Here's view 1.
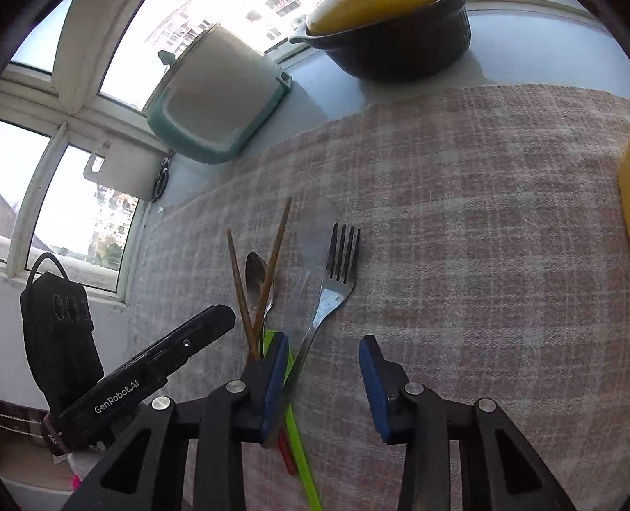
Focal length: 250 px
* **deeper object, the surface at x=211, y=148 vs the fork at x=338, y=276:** The surface at x=211, y=148.
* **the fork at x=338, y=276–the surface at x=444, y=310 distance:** 7 cm.
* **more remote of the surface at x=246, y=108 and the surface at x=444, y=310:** The surface at x=246, y=108.
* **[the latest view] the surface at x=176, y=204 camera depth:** 41 cm.
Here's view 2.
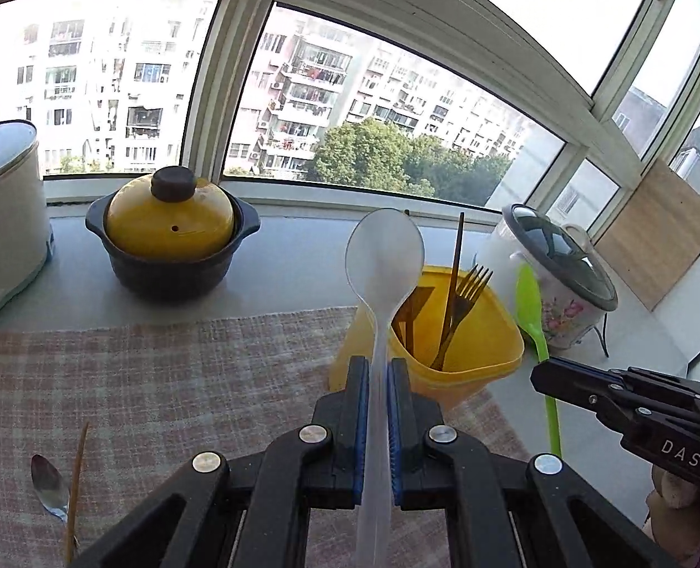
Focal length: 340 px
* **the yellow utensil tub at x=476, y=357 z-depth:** 32 cm.
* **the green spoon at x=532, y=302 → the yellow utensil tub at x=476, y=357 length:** 16 cm.
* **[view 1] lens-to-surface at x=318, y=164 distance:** 21 cm.
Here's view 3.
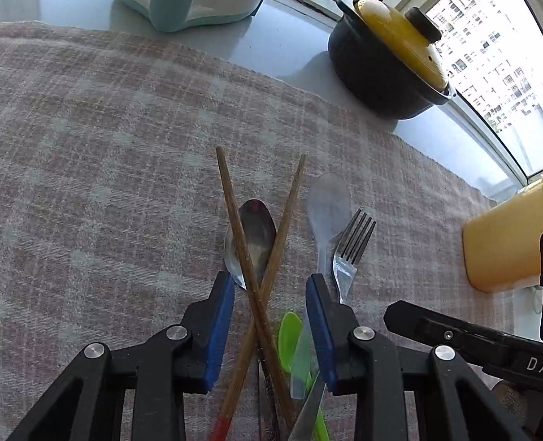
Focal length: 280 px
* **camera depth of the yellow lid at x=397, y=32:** 21 cm.
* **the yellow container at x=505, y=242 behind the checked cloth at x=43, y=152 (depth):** 11 cm.
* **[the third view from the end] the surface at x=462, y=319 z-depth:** 12 cm.
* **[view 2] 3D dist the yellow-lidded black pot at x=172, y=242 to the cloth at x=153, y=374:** 13 cm.
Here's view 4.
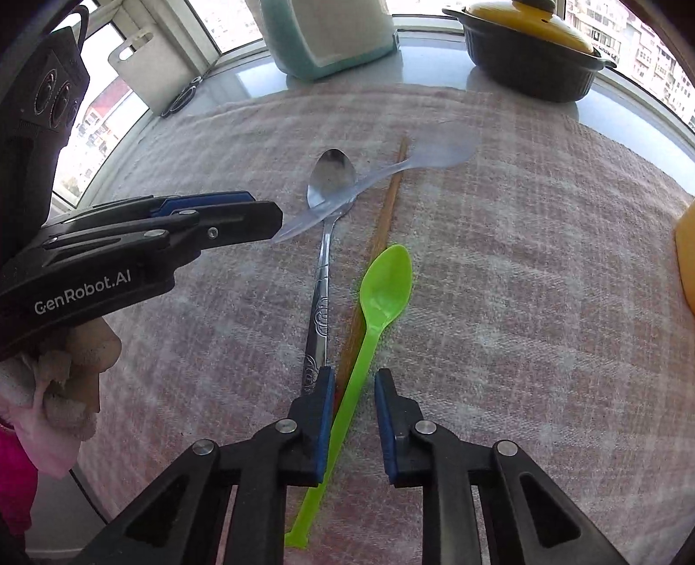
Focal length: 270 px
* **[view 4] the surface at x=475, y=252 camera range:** 14 cm.
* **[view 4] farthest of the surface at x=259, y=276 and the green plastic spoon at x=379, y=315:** The surface at x=259, y=276.
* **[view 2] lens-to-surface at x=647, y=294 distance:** 105 cm.
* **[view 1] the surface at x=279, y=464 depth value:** 15 cm.
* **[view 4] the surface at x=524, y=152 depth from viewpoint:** 15 cm.
